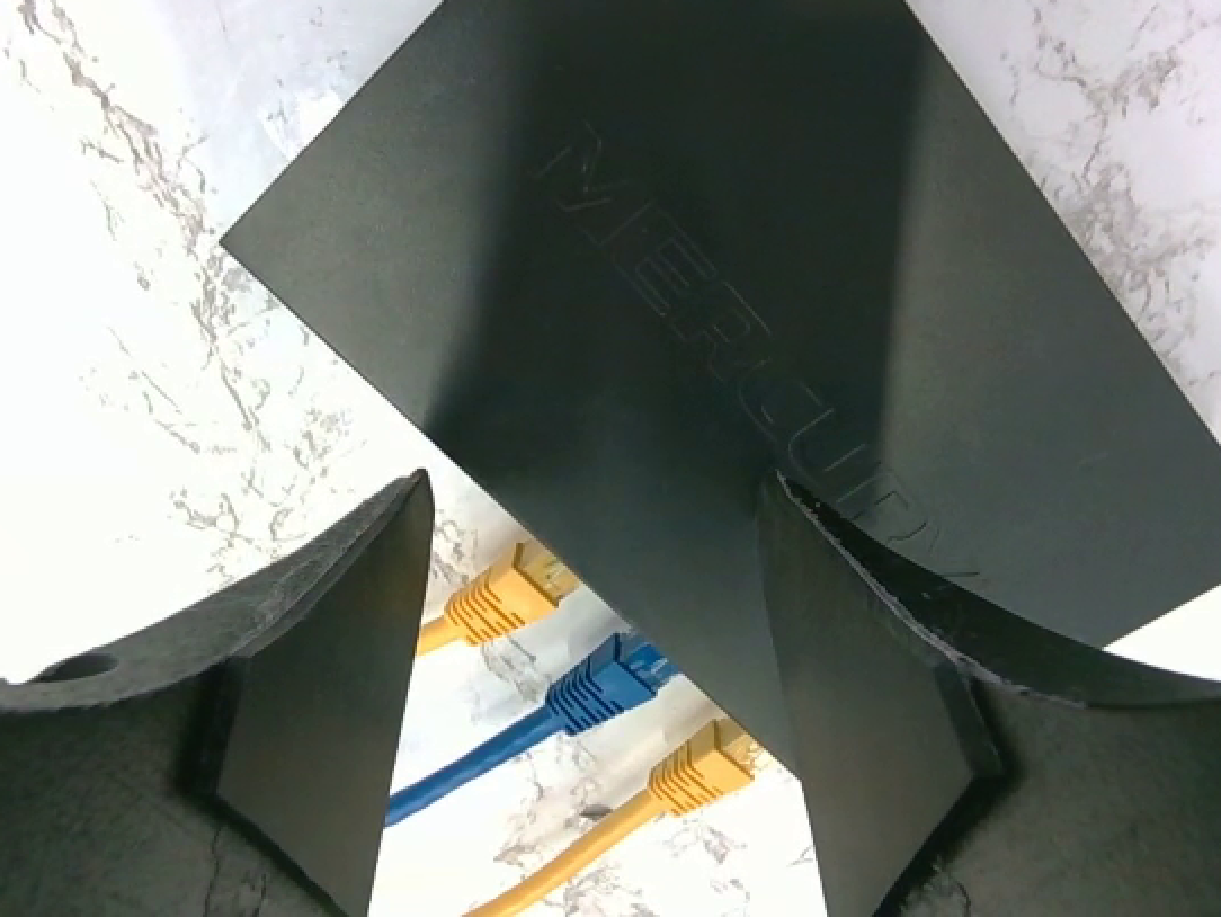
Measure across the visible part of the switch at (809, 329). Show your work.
True size ≈ 9.9 cm
Endpoints: (579, 573), (997, 131)
Apparent size = √((997 − 579)² + (573 − 131)²) = 608 px
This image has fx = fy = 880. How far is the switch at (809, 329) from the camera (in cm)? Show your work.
Depth = focal length × true size / apparent size = 880 × 9.9 / 608 = 14.3 cm
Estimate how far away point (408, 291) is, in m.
0.139
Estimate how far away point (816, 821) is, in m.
0.115
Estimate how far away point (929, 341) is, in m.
0.138
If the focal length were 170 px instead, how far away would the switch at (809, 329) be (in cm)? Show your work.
Depth = focal length × true size / apparent size = 170 × 9.9 / 608 = 2.8 cm
